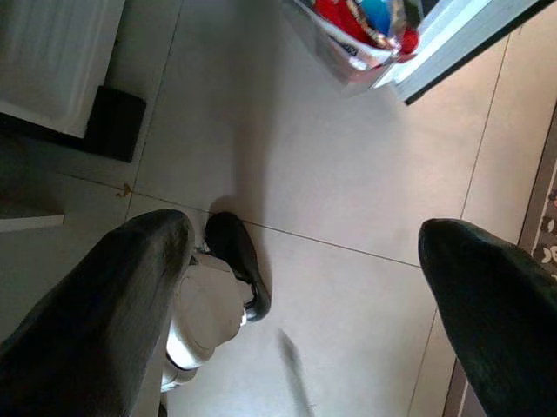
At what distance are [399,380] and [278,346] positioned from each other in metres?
0.23

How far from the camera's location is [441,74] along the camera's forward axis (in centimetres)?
43.9

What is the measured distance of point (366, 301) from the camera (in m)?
0.63

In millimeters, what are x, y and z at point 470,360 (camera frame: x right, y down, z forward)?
(43, 35, 78)

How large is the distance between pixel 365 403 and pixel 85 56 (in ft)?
2.52

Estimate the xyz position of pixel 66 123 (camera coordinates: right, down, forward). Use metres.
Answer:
(-0.329, -0.127, 0.541)

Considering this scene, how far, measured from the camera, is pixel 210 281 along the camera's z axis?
34.6cm

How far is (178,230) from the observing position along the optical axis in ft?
0.30

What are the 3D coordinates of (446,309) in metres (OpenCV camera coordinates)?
(0.042, 0.026, 0.087)

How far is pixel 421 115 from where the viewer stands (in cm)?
62.2

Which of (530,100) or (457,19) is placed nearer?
(457,19)

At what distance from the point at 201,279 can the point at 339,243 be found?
34.9 centimetres

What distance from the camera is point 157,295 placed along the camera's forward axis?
0.08 metres

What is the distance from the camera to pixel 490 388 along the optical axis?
0.07 metres

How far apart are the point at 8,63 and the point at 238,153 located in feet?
1.17

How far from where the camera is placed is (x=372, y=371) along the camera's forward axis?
640 mm

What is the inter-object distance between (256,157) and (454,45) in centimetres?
34.6

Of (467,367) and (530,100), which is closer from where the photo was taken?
(467,367)

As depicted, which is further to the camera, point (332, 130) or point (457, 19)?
point (332, 130)

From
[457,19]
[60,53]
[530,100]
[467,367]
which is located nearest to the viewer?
[467,367]

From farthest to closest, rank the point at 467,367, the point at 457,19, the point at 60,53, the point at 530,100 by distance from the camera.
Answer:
the point at 530,100
the point at 60,53
the point at 457,19
the point at 467,367

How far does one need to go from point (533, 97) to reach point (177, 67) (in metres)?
0.63

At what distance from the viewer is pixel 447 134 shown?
2.050ft
